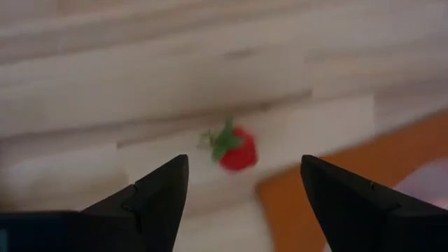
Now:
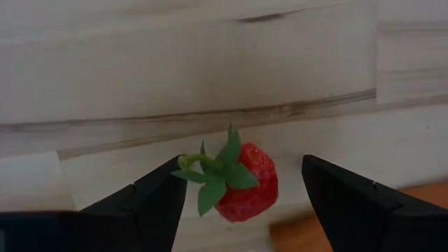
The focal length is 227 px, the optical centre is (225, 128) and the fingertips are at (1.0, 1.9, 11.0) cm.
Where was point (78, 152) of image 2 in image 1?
[128, 143]
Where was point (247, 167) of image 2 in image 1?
[238, 137]
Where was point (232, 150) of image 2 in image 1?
[229, 130]
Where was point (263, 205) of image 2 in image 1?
[249, 161]
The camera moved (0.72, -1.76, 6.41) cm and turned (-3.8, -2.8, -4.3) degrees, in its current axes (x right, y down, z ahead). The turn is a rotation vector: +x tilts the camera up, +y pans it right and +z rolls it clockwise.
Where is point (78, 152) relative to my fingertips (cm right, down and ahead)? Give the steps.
Same point in image 1: (128, 143)
Lens distortion: small
Without the rotation = (128, 143) rotated by (3.8, 2.8, 4.3) degrees = (141, 121)
Disparity in x = 141 - 78 = 63 px
Pixels from centre = 141 - 225 = -84 px
Depth = (focal length * move right - pixels from centre * move ahead) / disparity = (227 * 0.72 - (-84) * 6.41) / 63 = (163.44 - (-538.44)) / 63 = 701.88 / 63 = 11.1 cm
Right of the camera = (x - centre x) * depth / focal length = (78 - 225) * 11.1 / 227 = -7.2 cm
Down from the camera = (y - centre y) * depth / focal length = (152 - 128) * 11.1 / 227 = 1.2 cm
Offset = (right, down, depth) - fingertips = (-7.2, 1.2, 11.1) - (1.0, 1.9, 11.0) = (-8.2, -0.7, 0.1) cm
Would the fingertips close on that exact spot? no
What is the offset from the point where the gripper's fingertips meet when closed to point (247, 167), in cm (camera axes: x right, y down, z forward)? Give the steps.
Same point in image 1: (238, 137)
Lens distortion: small
Without the rotation = (238, 137) rotated by (3.8, 2.8, 4.3) degrees = (249, 123)
Disparity in y = 123 - 167 = -44 px
Pixels from centre = 123 - 128 = -5 px
Depth = (focal length * move down - pixels from centre * move ahead) / disparity = (227 * (-1.76) - (-5) * 6.41) / (-44) = (-399.52 - (-32.05)) / (-44) = -367.47 / (-44) = 8.4 cm
Right of the camera = (x - centre x) * depth / focal length = (247 - 225) * 8.4 / 227 = 0.8 cm
Down from the camera = (y - centre y) * depth / focal length = (167 - 128) * 8.4 / 227 = 1.4 cm
Offset = (right, down, depth) - fingertips = (0.8, 1.4, 8.4) - (1.0, 1.9, 11.0) = (-0.2, -0.5, -2.6) cm
Would the fingertips close on that exact spot? maybe
